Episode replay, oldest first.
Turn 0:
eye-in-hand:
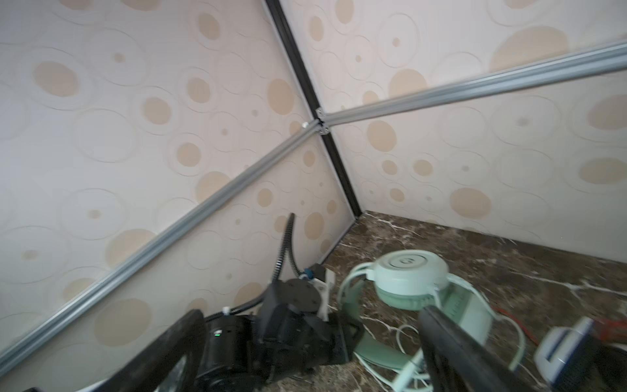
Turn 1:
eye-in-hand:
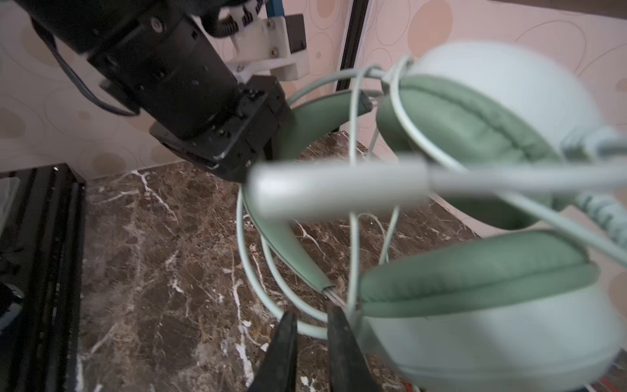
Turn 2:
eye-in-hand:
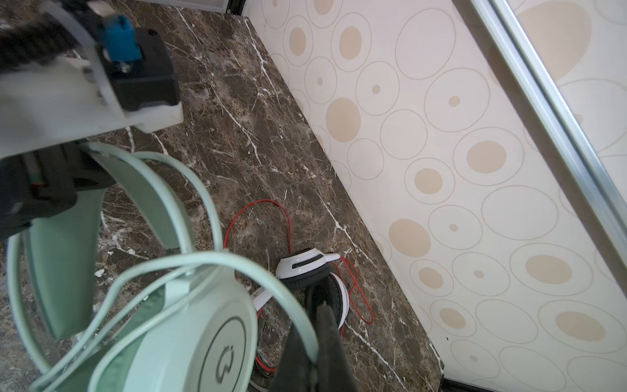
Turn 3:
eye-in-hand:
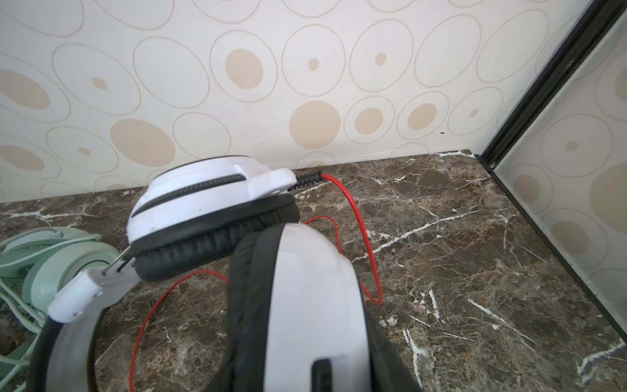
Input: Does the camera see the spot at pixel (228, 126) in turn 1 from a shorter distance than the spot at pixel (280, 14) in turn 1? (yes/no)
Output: Yes.
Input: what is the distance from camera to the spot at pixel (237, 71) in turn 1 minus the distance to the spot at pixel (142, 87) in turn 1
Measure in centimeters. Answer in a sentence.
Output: How much farther the spot at pixel (237, 71) in turn 1 is than the spot at pixel (142, 87) in turn 1 from the camera: 3.5 centimeters.
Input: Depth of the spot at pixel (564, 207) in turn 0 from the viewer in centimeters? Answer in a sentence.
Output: From the lens, the spot at pixel (564, 207) in turn 0 is about 49.4 centimeters away.
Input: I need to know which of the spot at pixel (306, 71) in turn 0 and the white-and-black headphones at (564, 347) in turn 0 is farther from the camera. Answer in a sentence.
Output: Of the spot at pixel (306, 71) in turn 0 and the white-and-black headphones at (564, 347) in turn 0, the camera is farther from the spot at pixel (306, 71) in turn 0.
